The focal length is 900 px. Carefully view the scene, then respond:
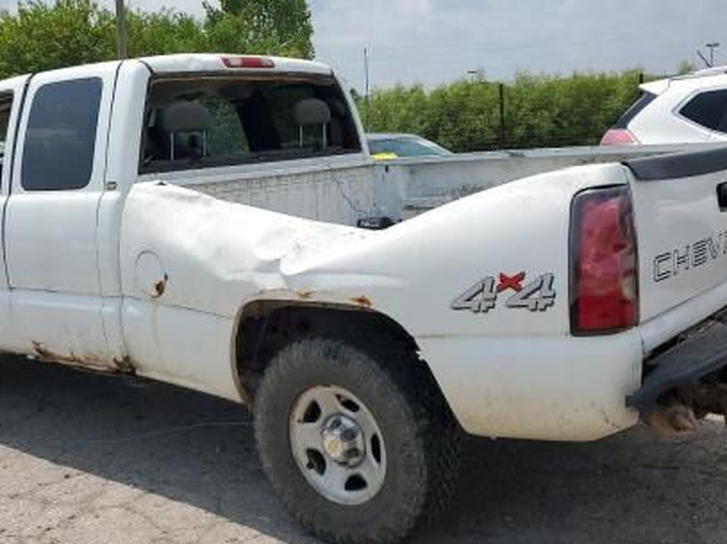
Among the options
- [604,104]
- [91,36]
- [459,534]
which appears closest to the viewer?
[459,534]

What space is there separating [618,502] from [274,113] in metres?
2.78

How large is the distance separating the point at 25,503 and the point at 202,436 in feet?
3.44

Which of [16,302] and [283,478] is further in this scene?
[16,302]

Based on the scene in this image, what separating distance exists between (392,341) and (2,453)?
251 centimetres

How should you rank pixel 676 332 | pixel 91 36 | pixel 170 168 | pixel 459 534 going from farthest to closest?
1. pixel 91 36
2. pixel 170 168
3. pixel 459 534
4. pixel 676 332

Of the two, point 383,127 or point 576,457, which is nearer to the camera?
point 576,457

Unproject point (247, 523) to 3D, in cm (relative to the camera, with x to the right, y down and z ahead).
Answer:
(-48, 105, 370)

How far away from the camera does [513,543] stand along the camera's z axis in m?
3.47

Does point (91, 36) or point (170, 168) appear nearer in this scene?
point (170, 168)

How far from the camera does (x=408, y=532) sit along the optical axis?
3.22 meters

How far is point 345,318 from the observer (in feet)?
11.0

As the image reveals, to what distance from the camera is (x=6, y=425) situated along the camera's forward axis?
5.07 meters

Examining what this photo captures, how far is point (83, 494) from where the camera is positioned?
4050 millimetres

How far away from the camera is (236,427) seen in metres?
4.88

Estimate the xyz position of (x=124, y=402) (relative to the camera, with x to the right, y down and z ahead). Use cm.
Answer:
(-146, 79, 539)

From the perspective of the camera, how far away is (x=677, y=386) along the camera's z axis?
280 cm

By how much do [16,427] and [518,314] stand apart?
3394 mm

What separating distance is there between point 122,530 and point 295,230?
1.46 m

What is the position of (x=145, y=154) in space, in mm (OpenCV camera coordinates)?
(-1007, -544, 4122)

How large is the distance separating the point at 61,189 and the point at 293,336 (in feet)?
4.76

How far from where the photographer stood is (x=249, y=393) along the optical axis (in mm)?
3699

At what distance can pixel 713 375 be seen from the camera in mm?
3300
